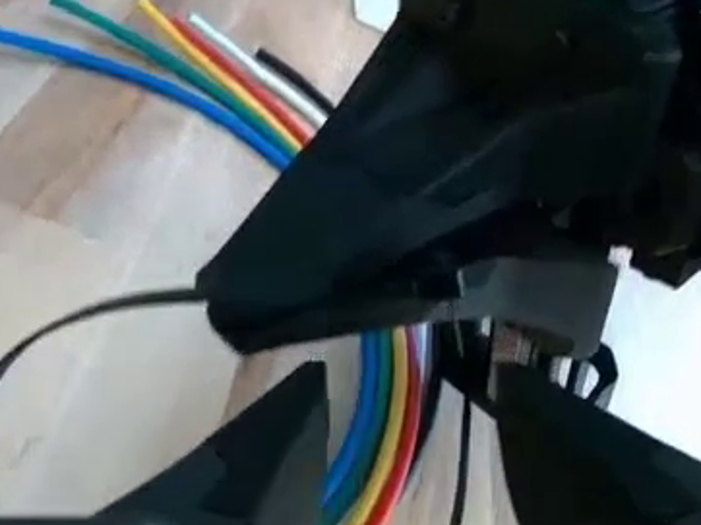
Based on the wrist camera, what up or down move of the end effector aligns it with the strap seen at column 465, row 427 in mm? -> 61 mm down in the tool frame.
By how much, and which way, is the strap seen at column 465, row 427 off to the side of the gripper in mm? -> Probably 24 mm right.
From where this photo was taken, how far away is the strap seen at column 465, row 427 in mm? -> About 207 mm from the camera.
